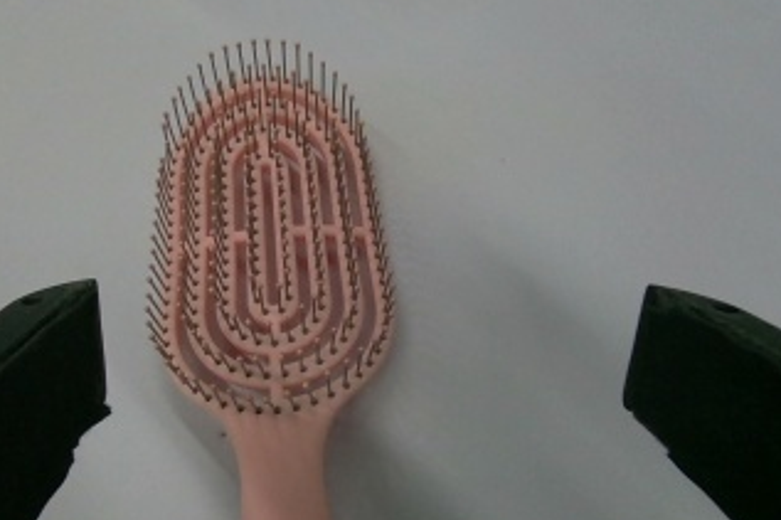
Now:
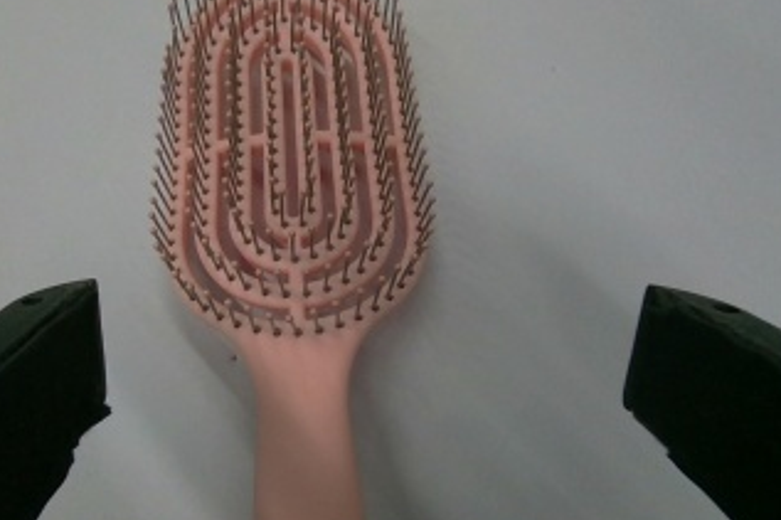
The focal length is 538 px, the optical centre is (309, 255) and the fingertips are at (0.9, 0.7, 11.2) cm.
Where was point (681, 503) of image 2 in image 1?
out of view
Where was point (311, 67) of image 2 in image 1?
[287, 170]
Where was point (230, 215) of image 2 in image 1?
[217, 307]
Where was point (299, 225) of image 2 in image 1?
[278, 312]
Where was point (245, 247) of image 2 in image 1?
[230, 333]
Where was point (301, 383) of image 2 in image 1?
[280, 455]
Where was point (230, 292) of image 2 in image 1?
[217, 374]
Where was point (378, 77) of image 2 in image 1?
[346, 176]
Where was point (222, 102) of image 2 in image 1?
[209, 204]
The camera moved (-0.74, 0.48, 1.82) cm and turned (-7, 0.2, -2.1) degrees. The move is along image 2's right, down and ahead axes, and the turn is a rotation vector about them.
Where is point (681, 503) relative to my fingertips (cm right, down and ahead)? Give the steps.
Match in image 1: out of view, so can't triangulate
Estimated depth ~ 12.5 cm
Right of the camera = (x - centre x) * depth / focal length = (681 - 309) * 12.5 / 538 = 8.6 cm
Down from the camera = (y - centre y) * depth / focal length = (503 - 255) * 12.5 / 538 = 5.8 cm
Offset = (right, down, depth) - fingertips = (8.6, 5.8, 12.5) - (0.9, 0.7, 11.2) = (7.7, 5.1, 1.3) cm
Between the fingers? no
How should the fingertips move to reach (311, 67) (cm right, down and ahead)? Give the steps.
Match in image 1: (287, 170)
Lens distortion: small
Corrected for the turn = (287, 170) rotated by (7, -0.2, 2.1) degrees = (289, 100)
Parallax in y = 100 - 67 = 33 px
Pixels from centre = 100 - 255 = -155 px
Depth = (focal length * move down - pixels from centre * move ahead) / parallax = (538 * 0.48 - (-155) * 1.82) / 33 = (258.24 - (-282.1)) / 33 = 540.34 / 33 = 16.4 cm
Right of the camera = (x - centre x) * depth / focal length = (311 - 309) * 16.4 / 538 = 0.1 cm
Down from the camera = (y - centre y) * depth / focal length = (67 - 255) * 16.4 / 538 = -5.7 cm
Offset = (right, down, depth) - fingertips = (0.1, -5.7, 16.4) - (0.9, 0.7, 11.2) = (-0.8, -6.4, 5.2) cm
Between the fingers? no
